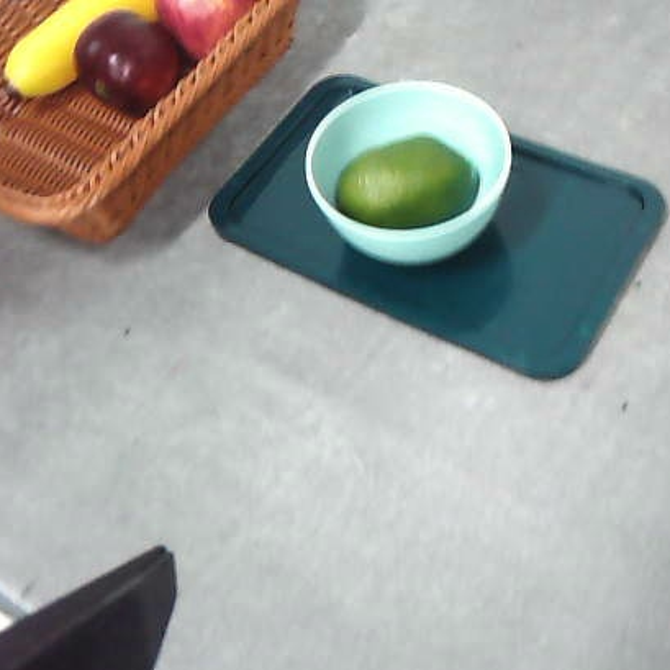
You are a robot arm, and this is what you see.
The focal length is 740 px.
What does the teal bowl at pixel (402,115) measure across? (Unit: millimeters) 117 millimetres
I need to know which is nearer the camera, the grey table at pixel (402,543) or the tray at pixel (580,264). the grey table
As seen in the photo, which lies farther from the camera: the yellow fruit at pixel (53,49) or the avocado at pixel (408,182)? the yellow fruit
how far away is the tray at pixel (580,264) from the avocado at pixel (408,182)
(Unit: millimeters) 118 millimetres
